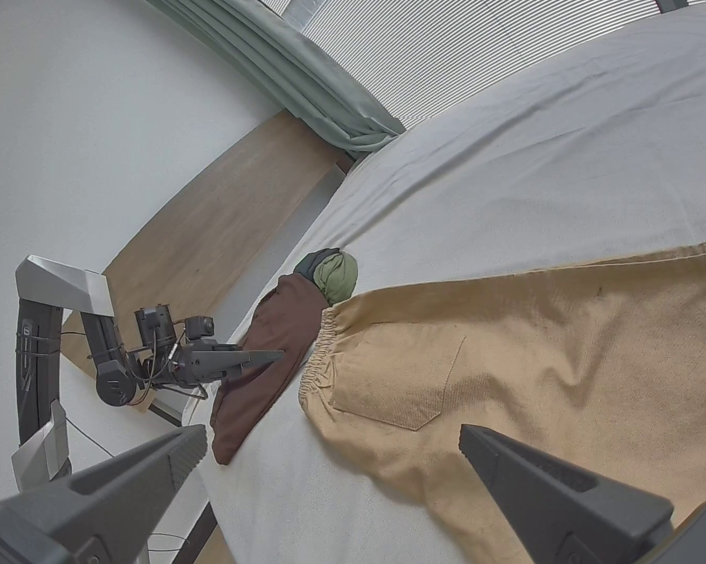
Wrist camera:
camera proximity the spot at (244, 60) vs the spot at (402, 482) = spot at (402, 482)
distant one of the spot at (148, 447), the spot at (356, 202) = spot at (356, 202)
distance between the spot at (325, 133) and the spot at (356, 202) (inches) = 23.2
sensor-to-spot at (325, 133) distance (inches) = 48.5
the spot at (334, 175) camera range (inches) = 52.8
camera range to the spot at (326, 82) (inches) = 42.2
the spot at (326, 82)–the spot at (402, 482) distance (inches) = 54.7
